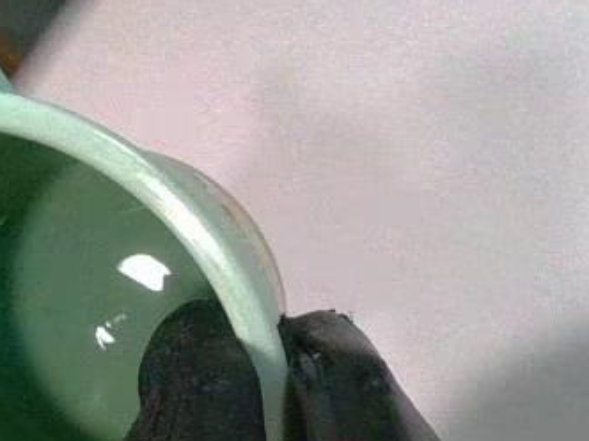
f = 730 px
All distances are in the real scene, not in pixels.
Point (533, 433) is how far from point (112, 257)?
roughly 14.6 centimeters

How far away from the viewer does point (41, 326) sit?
roughly 14.7 centimeters

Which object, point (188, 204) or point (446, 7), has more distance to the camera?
point (446, 7)

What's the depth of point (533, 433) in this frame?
roughly 22.3 centimeters

